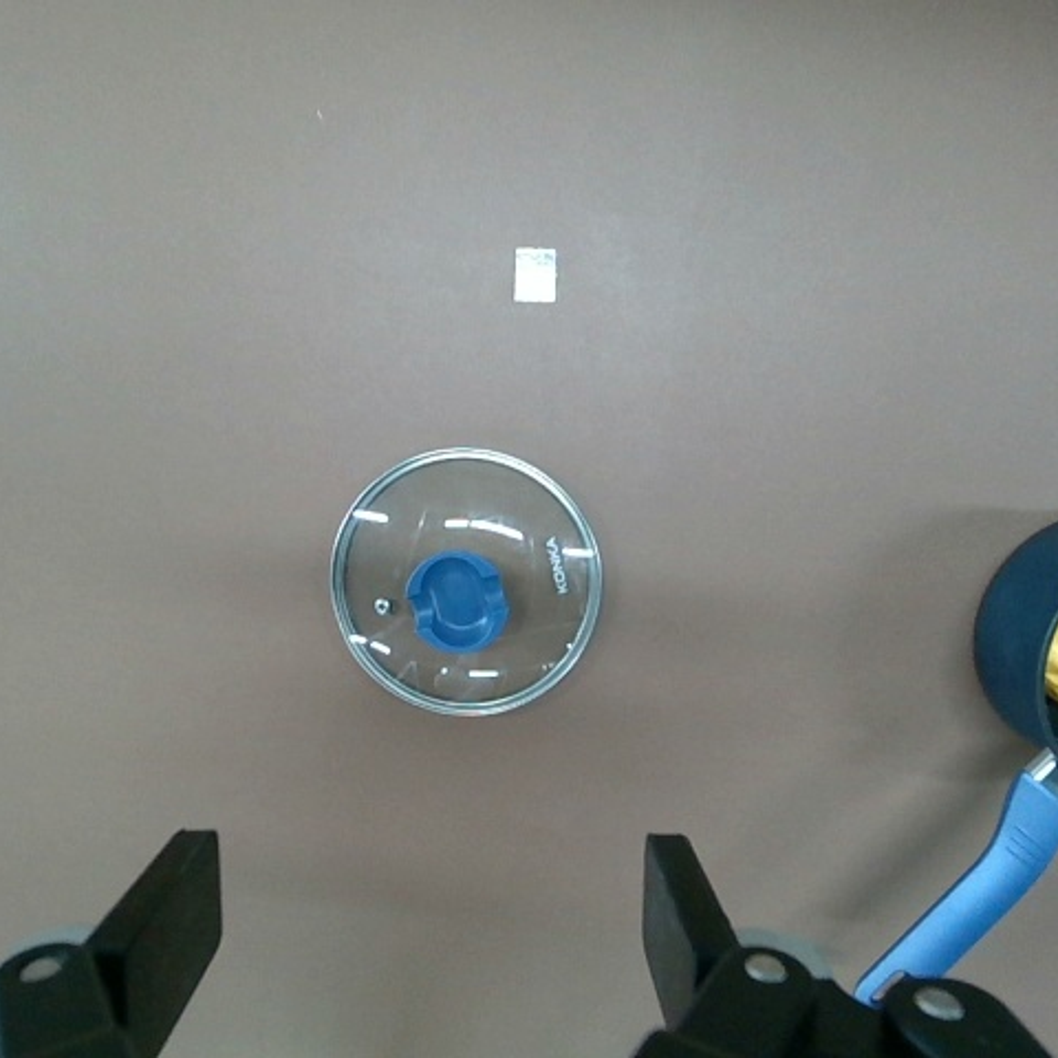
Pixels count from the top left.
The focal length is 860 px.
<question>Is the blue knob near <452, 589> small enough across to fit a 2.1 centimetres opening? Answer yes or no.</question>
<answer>no</answer>
